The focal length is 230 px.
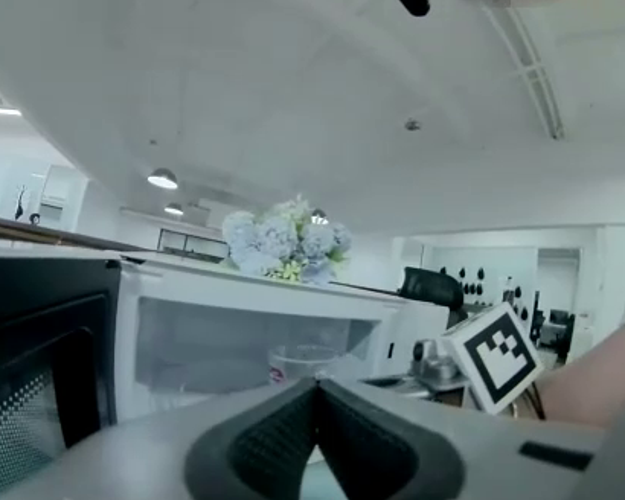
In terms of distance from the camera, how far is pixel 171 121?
337.3cm

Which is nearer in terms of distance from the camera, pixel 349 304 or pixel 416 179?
pixel 349 304

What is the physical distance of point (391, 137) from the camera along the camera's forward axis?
3495mm

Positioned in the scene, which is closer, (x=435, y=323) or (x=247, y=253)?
(x=247, y=253)

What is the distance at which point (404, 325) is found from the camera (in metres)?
0.30

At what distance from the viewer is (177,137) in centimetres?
386.7

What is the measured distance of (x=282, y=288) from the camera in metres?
0.22

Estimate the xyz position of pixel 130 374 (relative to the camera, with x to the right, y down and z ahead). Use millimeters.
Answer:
(-167, 111, 161)

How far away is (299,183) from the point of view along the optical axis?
5.31 metres

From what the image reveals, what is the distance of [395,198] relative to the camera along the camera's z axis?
429.8 cm

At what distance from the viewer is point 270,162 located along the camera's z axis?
15.386 feet

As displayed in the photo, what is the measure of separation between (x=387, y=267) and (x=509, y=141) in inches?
130.89

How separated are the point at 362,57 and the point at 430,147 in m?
1.96

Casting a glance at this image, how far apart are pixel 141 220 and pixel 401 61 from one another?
271.17 inches

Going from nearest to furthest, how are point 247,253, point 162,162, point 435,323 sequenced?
point 247,253, point 435,323, point 162,162

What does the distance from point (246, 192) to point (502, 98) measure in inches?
216.86

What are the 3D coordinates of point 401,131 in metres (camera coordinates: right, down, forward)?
(1.393, -1.888, 3.289)
